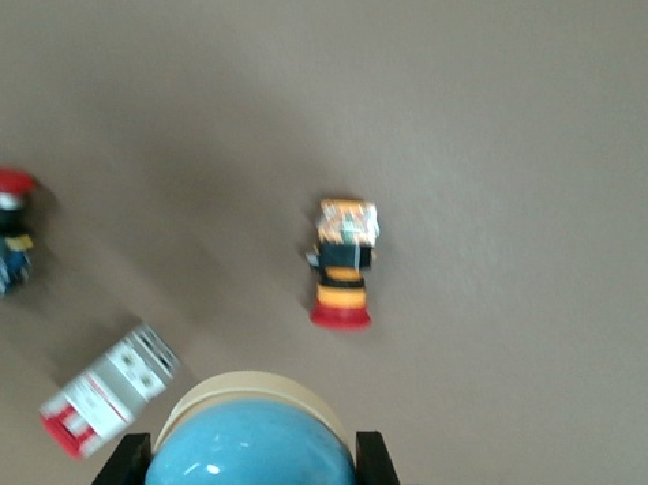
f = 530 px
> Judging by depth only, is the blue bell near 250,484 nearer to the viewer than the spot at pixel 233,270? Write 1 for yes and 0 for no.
1
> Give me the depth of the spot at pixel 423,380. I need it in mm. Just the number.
354
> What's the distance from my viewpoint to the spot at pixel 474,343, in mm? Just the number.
349
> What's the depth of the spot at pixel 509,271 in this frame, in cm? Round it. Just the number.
34
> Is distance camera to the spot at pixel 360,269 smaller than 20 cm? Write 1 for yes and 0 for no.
0
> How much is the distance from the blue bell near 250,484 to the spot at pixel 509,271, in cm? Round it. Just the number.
26
